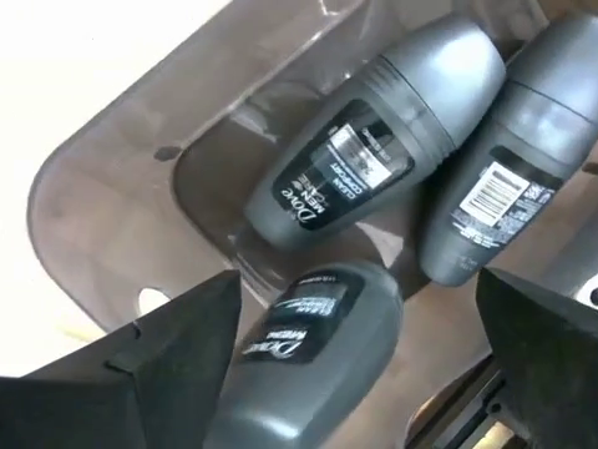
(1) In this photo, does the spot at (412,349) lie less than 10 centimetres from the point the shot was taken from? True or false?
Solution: False.
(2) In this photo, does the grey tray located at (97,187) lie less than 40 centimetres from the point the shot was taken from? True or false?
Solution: True.
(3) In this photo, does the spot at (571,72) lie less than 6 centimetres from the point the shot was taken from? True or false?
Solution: False.
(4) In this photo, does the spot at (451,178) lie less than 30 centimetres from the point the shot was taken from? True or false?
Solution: True.
